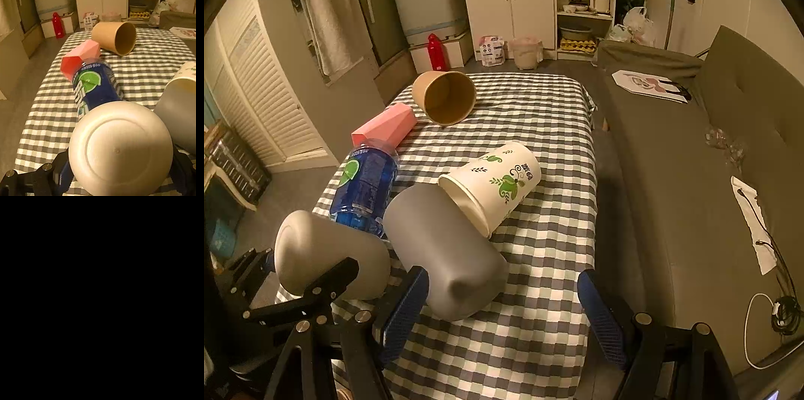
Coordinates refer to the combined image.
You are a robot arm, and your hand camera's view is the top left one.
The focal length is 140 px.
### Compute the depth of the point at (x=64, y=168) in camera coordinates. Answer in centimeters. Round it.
Roughly 8 centimeters.

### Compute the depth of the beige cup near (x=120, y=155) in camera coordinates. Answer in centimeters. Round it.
Roughly 7 centimeters.

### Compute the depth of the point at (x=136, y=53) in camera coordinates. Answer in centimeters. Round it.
Roughly 33 centimeters.

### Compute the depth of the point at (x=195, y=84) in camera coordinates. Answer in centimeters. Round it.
Roughly 15 centimeters.

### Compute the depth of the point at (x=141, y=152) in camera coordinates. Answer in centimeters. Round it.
Roughly 7 centimeters.

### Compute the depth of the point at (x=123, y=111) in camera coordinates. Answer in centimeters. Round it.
Roughly 8 centimeters.

